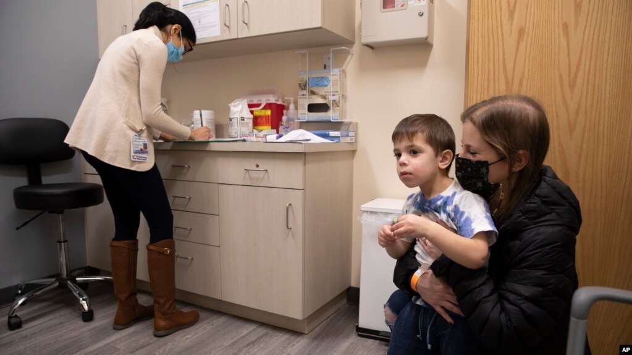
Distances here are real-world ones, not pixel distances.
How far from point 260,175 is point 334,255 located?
1.87 ft

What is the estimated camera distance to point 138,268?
7.38 feet

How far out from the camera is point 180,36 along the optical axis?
1.89 m

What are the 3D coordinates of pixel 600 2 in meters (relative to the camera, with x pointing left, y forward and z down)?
(-0.94, 1.33, -0.58)

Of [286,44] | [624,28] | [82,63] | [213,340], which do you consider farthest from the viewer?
[82,63]

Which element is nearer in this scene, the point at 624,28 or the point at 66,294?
the point at 624,28

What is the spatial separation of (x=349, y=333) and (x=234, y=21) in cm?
165

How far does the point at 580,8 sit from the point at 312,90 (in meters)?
1.23

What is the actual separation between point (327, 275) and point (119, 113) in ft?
3.92

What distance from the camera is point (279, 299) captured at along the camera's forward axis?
1836mm

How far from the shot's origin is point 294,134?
1822 mm

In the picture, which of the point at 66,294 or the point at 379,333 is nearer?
the point at 379,333

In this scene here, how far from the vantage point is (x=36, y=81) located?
2.38 meters

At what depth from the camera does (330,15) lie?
73.7 inches

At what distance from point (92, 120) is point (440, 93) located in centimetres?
157

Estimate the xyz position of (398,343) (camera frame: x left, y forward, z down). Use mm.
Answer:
(-206, 1001, 414)

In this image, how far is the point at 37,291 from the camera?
2070 mm

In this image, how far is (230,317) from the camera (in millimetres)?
2037

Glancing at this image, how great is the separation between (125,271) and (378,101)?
1.51m

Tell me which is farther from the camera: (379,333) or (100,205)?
(100,205)

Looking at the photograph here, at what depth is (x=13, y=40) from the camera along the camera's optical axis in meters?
2.28

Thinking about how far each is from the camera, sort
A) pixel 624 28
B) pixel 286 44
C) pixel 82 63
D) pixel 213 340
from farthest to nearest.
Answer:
pixel 82 63, pixel 286 44, pixel 213 340, pixel 624 28

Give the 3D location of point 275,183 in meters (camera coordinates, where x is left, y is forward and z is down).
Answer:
(0.18, 1.79, 0.02)
